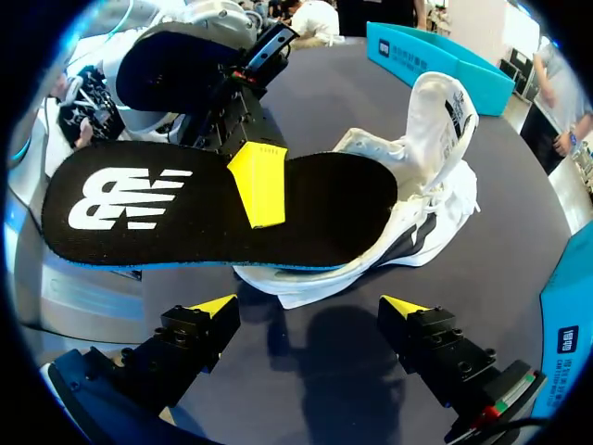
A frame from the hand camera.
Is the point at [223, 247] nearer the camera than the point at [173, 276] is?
yes
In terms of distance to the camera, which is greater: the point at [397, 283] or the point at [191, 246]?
point at [397, 283]
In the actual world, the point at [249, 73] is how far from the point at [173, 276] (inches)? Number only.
10.8
